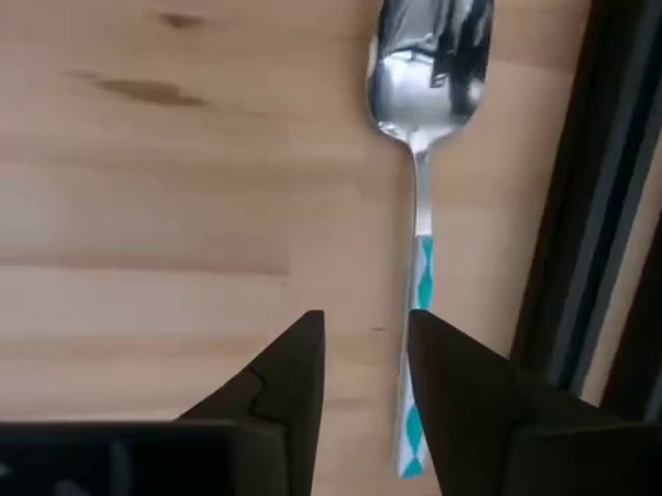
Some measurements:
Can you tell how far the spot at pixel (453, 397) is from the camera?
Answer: roughly 0.079 m
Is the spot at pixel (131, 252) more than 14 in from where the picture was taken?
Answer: nope
